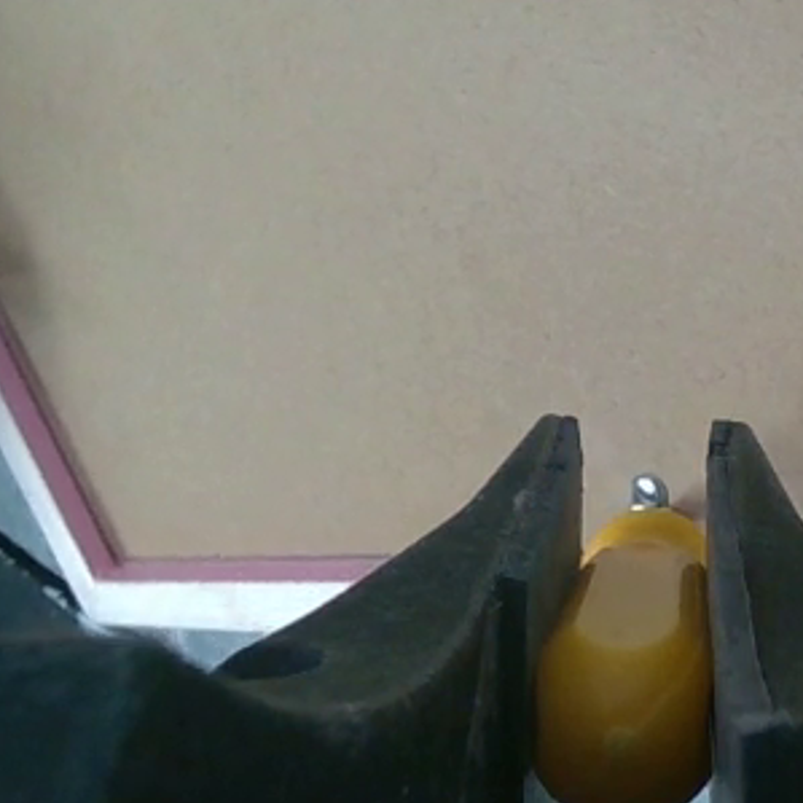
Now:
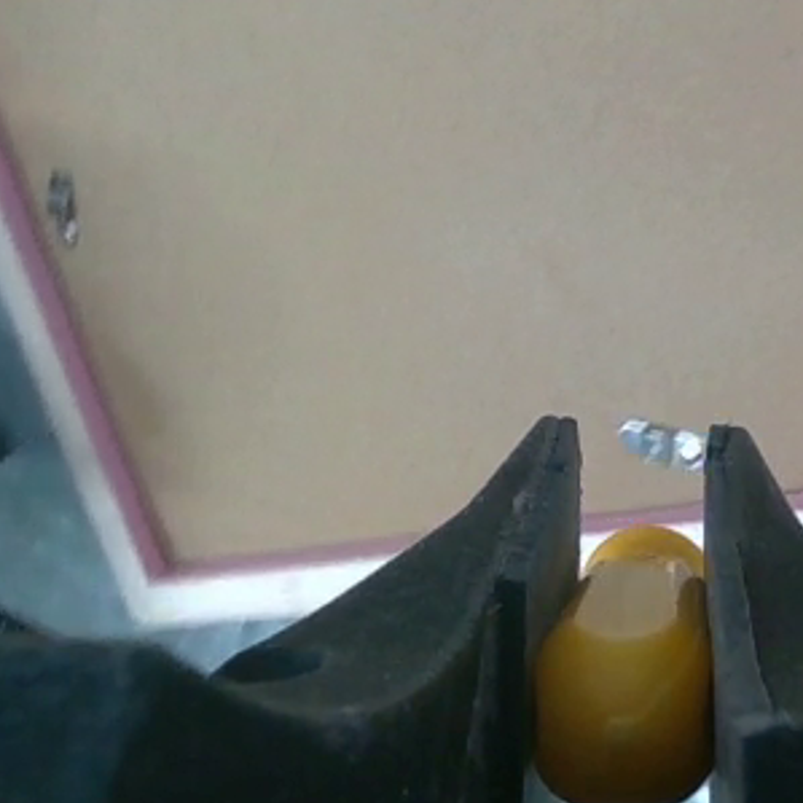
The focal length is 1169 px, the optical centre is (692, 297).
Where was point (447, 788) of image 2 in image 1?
on the gripper
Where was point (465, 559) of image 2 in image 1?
on the gripper
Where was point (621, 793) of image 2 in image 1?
on the gripper
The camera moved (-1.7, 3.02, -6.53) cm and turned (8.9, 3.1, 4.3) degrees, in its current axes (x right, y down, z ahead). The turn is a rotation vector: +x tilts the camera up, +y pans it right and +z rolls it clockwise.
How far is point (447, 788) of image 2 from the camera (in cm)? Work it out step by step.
In image 1: it moves with the camera, so can't triangulate
Depth by eye ≈ 6.5 cm
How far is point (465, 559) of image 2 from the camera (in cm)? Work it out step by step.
In image 1: it moves with the camera, so can't triangulate
Depth by eye ≈ 9.5 cm
